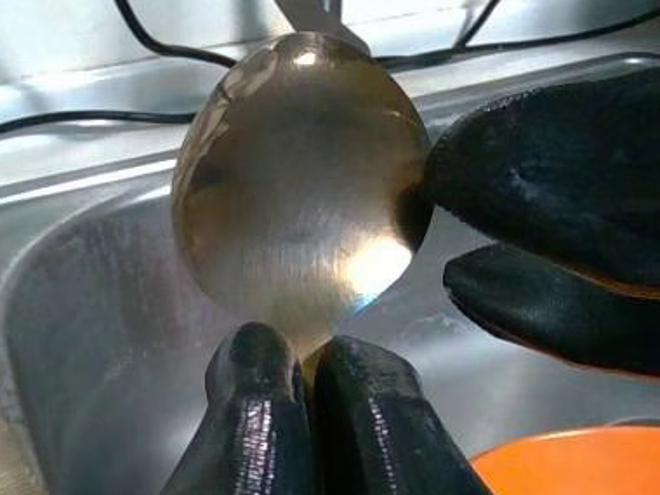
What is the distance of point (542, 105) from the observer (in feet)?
0.321

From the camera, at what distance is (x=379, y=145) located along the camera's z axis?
12.1 cm

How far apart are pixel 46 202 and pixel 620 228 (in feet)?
1.056

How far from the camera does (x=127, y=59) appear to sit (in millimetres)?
451

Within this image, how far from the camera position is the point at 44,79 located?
1.390 feet

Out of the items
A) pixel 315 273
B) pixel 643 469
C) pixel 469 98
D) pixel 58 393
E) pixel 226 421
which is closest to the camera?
pixel 226 421

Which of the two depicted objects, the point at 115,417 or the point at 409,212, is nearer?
the point at 409,212

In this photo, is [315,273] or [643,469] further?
[643,469]

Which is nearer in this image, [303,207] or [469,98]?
[303,207]

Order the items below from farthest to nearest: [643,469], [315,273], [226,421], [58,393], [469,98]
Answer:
[469,98], [643,469], [58,393], [315,273], [226,421]

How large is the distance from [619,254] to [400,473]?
4.0cm

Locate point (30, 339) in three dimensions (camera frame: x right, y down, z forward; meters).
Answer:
(-0.129, 0.039, 0.287)

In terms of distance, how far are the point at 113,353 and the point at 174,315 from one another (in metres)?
0.048

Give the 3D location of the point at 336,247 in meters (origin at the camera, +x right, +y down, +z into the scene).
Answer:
(0.001, 0.000, 0.116)

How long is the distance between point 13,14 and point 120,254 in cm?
16.3

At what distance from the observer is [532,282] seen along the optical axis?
122mm

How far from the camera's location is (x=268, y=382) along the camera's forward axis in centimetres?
8.1

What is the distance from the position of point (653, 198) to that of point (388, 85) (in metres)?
0.055

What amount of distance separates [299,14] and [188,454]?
356 mm

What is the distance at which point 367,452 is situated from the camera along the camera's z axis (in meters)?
0.070

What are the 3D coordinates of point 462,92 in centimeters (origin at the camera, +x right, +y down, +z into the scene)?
(9.0, -10.5, 50.7)

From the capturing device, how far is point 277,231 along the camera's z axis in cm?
11.6

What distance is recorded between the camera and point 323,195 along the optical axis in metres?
0.117
